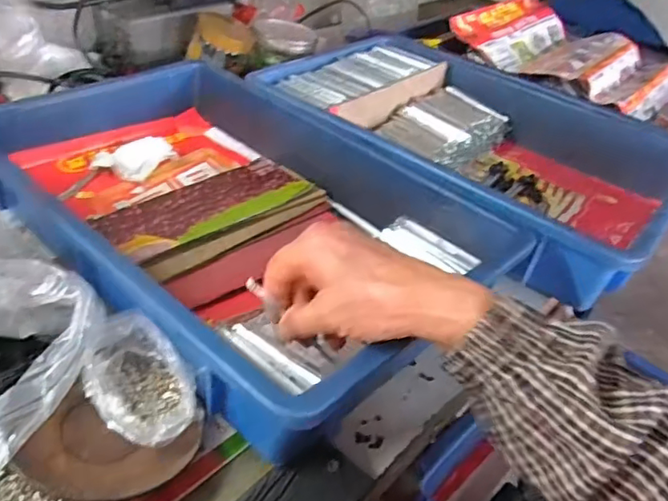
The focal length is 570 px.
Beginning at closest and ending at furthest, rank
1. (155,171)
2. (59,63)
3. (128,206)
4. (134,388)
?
(134,388), (128,206), (155,171), (59,63)

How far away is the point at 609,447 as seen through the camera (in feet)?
0.841

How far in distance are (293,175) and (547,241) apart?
251mm

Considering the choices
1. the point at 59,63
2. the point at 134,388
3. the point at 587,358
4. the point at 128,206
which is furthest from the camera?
the point at 59,63

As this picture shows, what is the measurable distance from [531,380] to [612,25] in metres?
1.192

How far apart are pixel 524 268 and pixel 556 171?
0.832 feet

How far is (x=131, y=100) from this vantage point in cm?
61.4

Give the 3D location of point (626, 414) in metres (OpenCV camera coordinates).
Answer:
(0.128, 0.072, 0.263)

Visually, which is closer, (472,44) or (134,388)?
(134,388)

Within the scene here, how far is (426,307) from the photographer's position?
30.1 cm

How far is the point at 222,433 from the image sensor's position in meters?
0.354

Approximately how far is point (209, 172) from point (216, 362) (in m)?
0.334

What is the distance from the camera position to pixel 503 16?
87.7 centimetres

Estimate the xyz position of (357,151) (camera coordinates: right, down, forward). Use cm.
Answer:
(2.1, -9.4, 54.7)

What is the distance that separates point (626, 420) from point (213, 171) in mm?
450

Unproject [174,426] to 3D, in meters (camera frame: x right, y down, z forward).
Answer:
(-0.095, 0.104, 0.327)

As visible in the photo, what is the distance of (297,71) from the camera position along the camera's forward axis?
27.13 inches

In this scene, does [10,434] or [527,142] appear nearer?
[10,434]

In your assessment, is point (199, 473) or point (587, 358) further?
point (199, 473)

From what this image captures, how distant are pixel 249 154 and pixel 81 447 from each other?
38.4cm

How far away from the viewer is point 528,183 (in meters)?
0.683

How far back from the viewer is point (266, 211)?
1.709 feet

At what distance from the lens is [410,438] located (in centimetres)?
38.9
